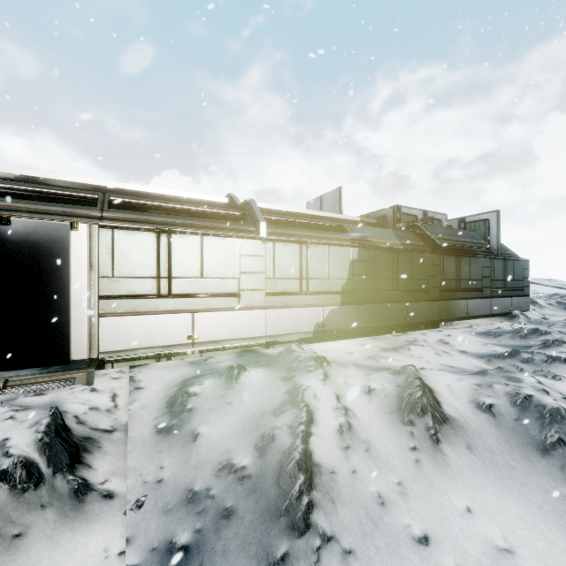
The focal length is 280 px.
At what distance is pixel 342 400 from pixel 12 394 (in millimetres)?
5060

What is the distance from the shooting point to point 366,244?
370 inches

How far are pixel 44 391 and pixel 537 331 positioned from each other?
12.2m

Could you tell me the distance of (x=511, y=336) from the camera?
8828mm

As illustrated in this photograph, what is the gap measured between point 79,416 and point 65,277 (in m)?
2.95

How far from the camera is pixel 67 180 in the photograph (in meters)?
7.71

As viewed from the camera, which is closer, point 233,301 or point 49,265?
point 49,265

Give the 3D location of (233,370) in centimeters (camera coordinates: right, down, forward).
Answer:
(-84, 147, 476)

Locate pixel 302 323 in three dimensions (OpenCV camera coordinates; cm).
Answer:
(52, 111, 781)

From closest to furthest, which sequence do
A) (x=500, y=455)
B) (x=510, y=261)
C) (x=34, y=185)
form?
(x=500, y=455)
(x=34, y=185)
(x=510, y=261)

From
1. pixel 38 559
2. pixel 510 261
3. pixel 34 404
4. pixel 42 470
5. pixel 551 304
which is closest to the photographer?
pixel 38 559

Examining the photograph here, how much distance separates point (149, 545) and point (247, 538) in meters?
0.90

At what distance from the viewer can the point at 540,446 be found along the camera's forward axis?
3.66 metres

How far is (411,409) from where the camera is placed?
402cm

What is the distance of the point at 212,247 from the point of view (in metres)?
6.66

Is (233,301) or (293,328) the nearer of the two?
(233,301)

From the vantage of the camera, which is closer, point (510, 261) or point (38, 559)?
point (38, 559)

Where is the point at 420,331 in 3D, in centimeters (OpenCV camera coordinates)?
(489, 171, 1006)

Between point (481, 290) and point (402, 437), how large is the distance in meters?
10.9

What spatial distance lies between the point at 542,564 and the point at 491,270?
12.4 meters

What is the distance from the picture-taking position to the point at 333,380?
15.1 ft

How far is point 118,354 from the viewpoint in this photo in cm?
575

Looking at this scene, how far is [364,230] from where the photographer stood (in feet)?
33.4
